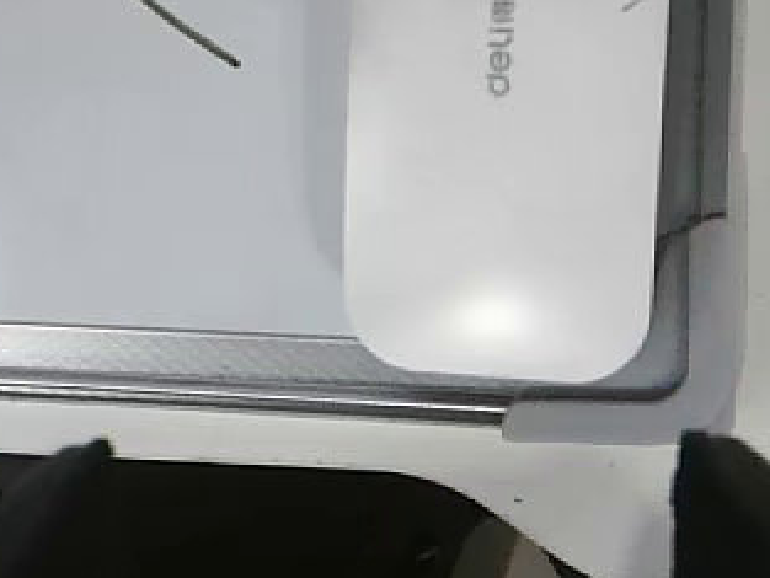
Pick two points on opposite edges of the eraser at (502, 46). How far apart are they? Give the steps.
Real span ≈ 5.9 cm
Edges: (353, 38), (665, 55)
Span in the image = sqrt((665 - 353)^2 + (55 - 38)^2) = 312 px
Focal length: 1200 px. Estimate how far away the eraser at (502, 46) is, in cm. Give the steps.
Depth = focal length * real span / span in the image = 1200 * 5.9 / 312 = 22.7 cm
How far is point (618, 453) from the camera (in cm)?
27.4
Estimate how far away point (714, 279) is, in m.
0.25
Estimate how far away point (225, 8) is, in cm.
27.5
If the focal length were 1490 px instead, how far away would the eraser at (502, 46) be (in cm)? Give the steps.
Depth = focal length * real span / span in the image = 1490 * 5.9 / 312 = 28.2 cm
